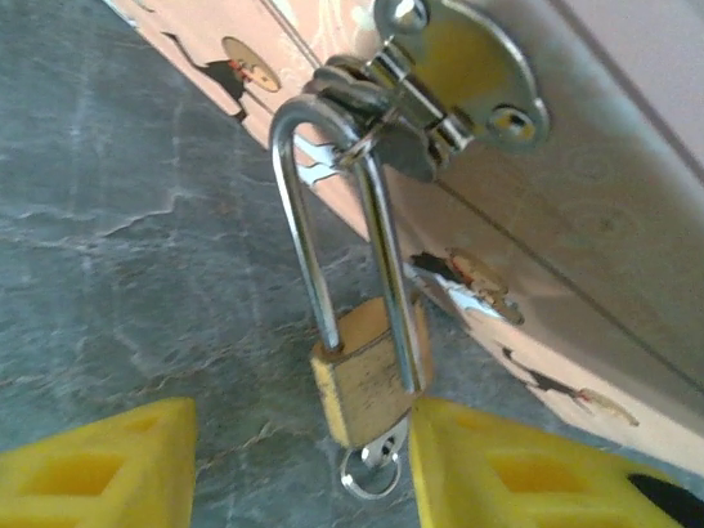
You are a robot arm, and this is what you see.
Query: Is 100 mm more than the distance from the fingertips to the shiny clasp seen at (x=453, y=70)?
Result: Yes
